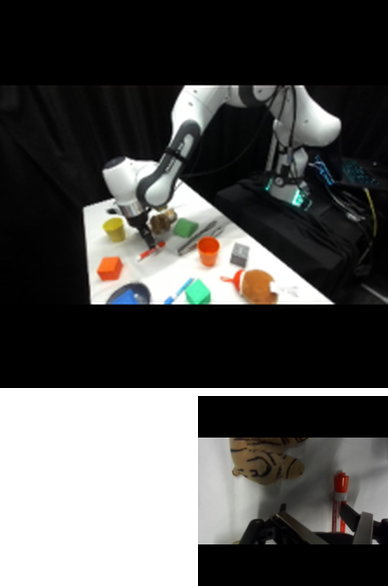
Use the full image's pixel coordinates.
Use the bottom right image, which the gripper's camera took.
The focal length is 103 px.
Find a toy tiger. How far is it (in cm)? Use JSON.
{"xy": [266, 460], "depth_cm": 7.9}
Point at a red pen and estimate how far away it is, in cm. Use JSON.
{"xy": [339, 499], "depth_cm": 15.9}
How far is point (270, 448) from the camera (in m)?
0.111
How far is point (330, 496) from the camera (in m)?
0.166
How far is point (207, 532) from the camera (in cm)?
16.8
